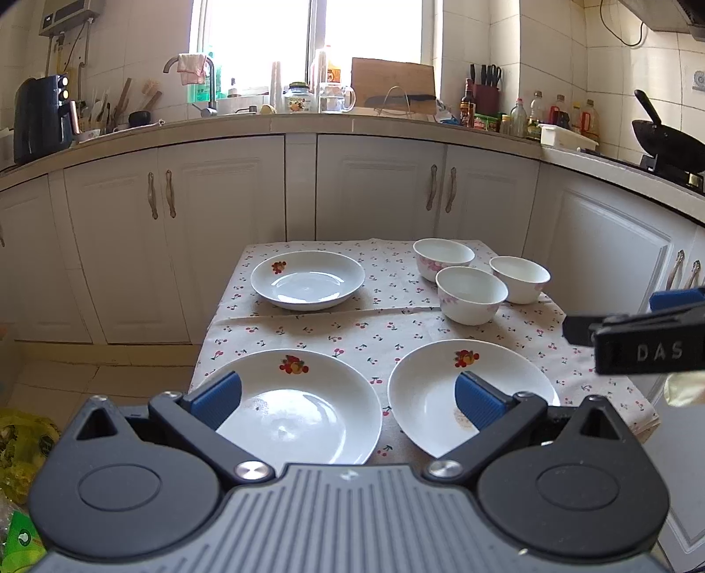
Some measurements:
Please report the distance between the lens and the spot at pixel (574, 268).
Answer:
84.0 cm
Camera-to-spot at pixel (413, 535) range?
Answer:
3.9 cm
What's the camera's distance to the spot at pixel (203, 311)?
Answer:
102.1 cm
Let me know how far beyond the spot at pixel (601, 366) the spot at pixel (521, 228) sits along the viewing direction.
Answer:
93.3 cm
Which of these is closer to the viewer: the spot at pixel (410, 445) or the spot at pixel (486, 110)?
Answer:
The spot at pixel (410, 445)
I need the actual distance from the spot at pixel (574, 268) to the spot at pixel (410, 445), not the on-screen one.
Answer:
88.0 cm
